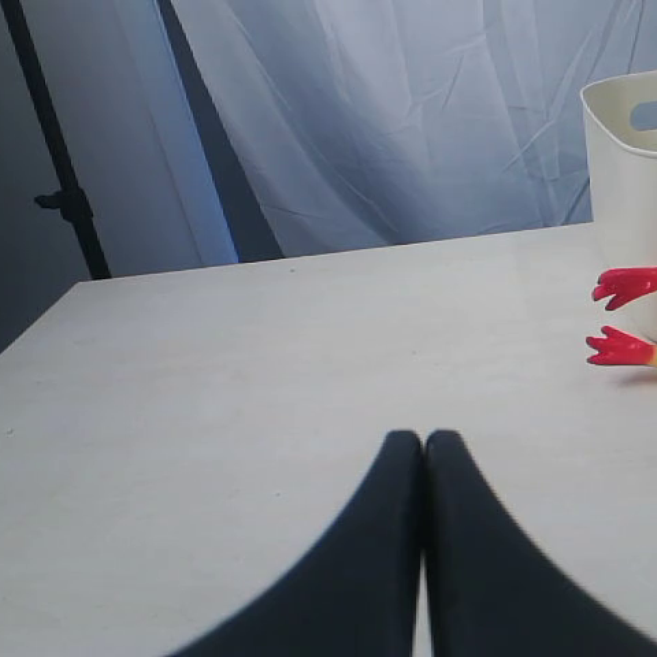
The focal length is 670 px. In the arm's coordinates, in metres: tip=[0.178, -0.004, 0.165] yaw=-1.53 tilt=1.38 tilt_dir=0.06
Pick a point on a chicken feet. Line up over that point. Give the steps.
Chicken feet: at (626, 288)
Where the gripper would land: below the picture
Offset right in the picture: about 0.112 m
Offset up in the picture: about 0.269 m
Picture right, in the arm's axes = (cos(yaw), sin(yaw)) = (cos(-1.53), sin(-1.53)) = (0.041, -0.999)
Picture up, in the arm's axes = (-sin(yaw), cos(yaw)) = (0.999, 0.041)
Move = offset right * picture right + offset up * picture up = 0.112 * (0.041, -0.999) + 0.269 * (0.999, 0.041) = (0.273, -0.101) m
Target = tip + move = (0.178, -0.004) + (0.273, -0.101) = (0.451, -0.105) m
Length of the move = sqrt(0.273^2 + (-0.101)^2) = 0.291 m
Lined up before moving (within 0.02 m)? 0.291 >= 0.02, so no
